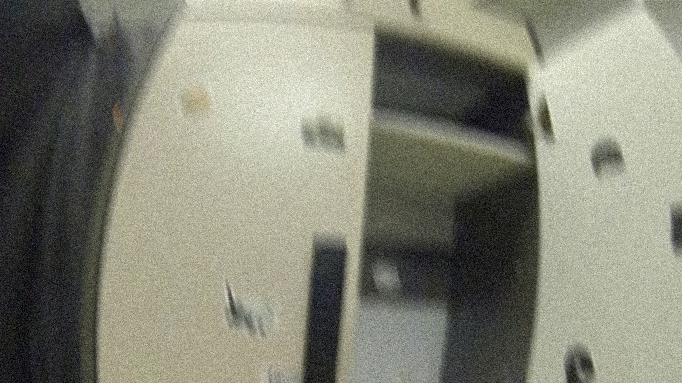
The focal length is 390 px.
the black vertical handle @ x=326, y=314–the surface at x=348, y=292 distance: 3.6 cm.
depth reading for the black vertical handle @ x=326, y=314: 29.3 cm.
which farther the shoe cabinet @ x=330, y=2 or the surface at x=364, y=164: The shoe cabinet @ x=330, y=2.
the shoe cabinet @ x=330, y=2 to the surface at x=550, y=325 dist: 52.0 cm.
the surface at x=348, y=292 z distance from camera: 32.0 cm.
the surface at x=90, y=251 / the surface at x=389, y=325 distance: 50.8 cm.
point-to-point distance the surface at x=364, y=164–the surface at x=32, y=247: 74.2 cm.
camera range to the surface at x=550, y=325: 35.6 cm.
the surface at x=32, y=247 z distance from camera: 62.4 cm.
